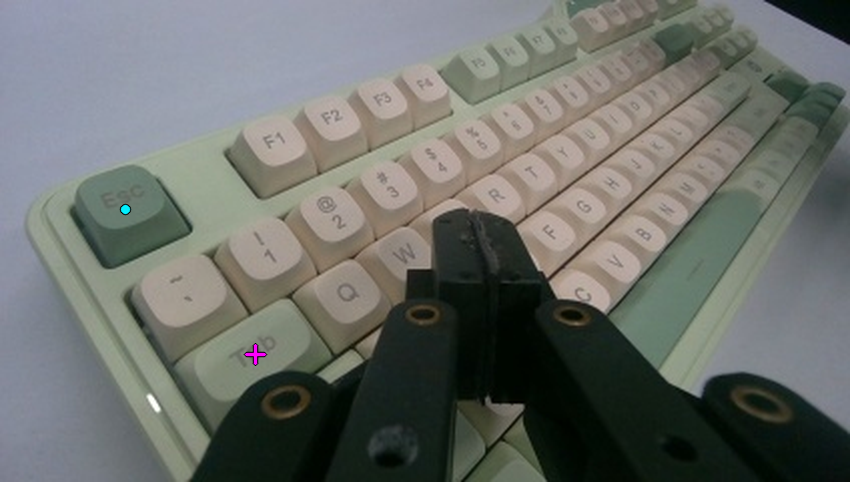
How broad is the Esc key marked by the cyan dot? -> The estimated width of the Esc key marked by the cyan dot is 2.0 cm.
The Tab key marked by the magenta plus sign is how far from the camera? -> As far as I can tell, the Tab key marked by the magenta plus sign is 8.8 cm from the camera.
